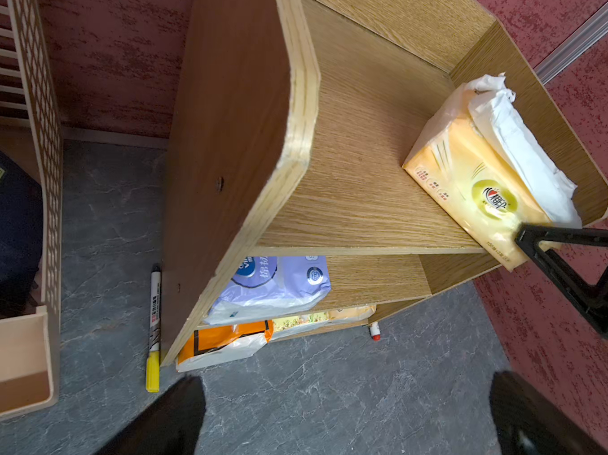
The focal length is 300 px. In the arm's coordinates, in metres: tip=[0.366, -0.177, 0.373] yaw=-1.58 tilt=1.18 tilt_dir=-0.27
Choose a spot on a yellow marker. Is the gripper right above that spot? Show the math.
Yellow marker: at (152, 365)
Spot straight below the gripper: (178, 437)
Offset right in the image ≈ -0.049 m
Offset up in the image ≈ 0.064 m
Image right, in the arm's axes = (cos(yaw), sin(yaw)) = (cos(-1.58), sin(-1.58)) = (-0.009, -1.000)
Image up, in the arm's axes = (-sin(yaw), cos(yaw)) = (1.000, -0.009)
Move = offset right * image right + offset up * image up = -0.049 * (-0.009, -1.000) + 0.064 * (1.000, -0.009) = (0.064, 0.048) m
New position = tip + move = (0.366, -0.177) + (0.064, 0.048) = (0.430, -0.129) m
Distance to move = sqrt(0.064^2 + 0.048^2) = 0.080 m
Lined up (within 0.02 m)? 0.080 >= 0.02, so no
